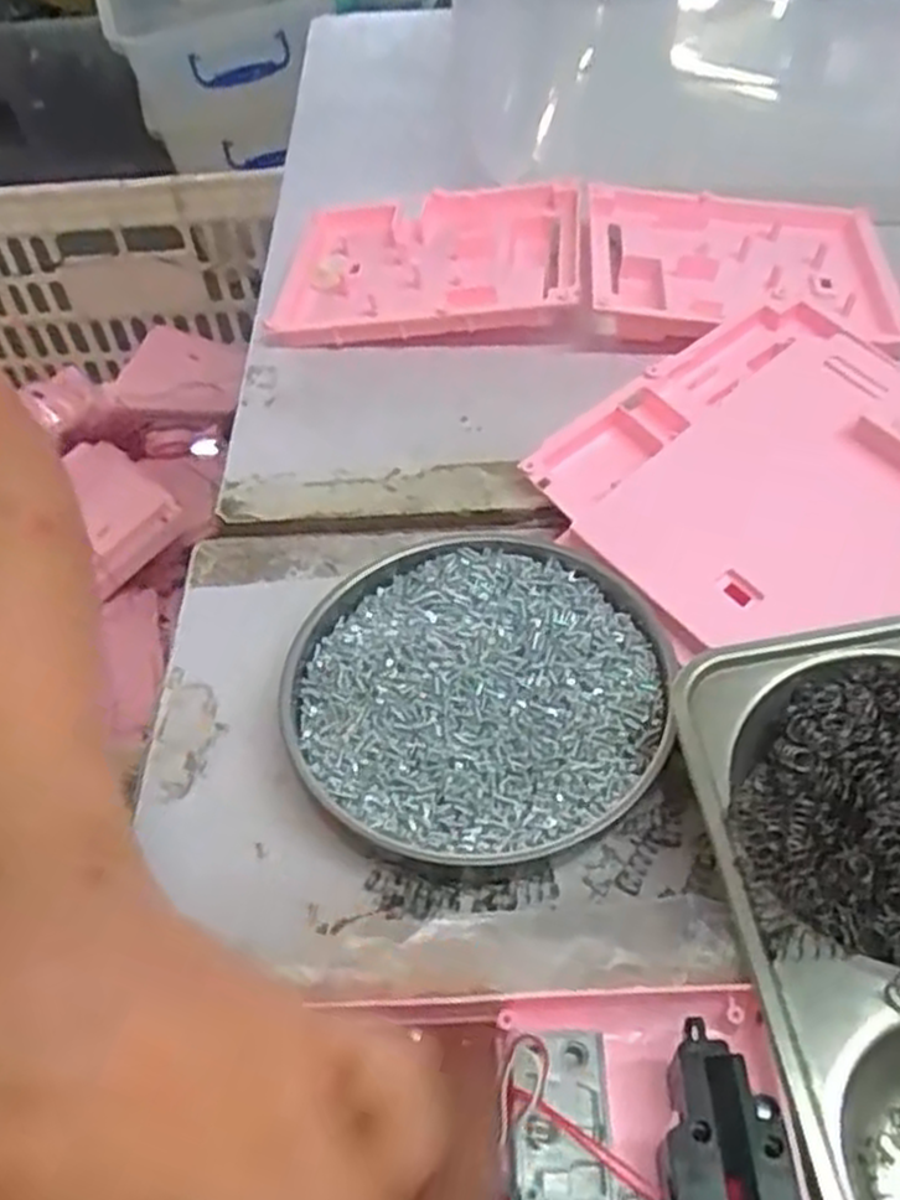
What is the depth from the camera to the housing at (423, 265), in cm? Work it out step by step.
Edges: (285, 279), (579, 259)
Actual size parallel to the image plane ≈ 15.6 cm
Apparent size = √((579 - 285)² + (279 - 259)²) = 295 px
Focal length ≈ 970 px
Distance from the camera = focal length · actual size / apparent size = 970 · 15.6 / 295 = 51.3 cm
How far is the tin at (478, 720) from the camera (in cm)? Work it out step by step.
Edges: (280, 700), (669, 700)
Actual size parallel to the image plane ≈ 14.0 cm
Apparent size = 669 - 280 = 389 px
Distance from the camera = focal length · actual size / apparent size = 970 · 14.0 / 389 = 34.9 cm
